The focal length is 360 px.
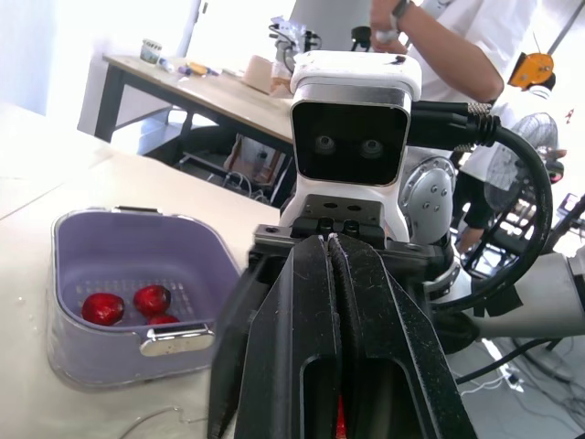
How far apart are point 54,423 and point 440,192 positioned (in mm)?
299

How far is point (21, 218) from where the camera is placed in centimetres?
38.5

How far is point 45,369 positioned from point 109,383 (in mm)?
47

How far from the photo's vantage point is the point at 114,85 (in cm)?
116.0

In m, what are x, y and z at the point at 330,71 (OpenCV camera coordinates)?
(0.012, -0.050, 0.122)

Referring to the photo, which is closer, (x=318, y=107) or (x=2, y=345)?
(x=318, y=107)

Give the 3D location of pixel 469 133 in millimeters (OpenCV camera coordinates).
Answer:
(65, -32, 132)

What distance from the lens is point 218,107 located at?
1.198 meters

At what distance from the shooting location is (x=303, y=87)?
12.6 centimetres

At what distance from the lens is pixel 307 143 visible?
139 millimetres

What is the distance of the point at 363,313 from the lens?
62 millimetres

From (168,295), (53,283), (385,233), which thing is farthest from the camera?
(168,295)

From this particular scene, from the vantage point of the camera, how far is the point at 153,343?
0.236 m

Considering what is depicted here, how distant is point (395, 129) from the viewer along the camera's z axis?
125mm

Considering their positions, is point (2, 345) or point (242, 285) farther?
point (2, 345)

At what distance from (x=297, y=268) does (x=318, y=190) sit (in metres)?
0.088

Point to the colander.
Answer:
[91, 240]

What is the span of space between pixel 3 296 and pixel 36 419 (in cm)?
11.8
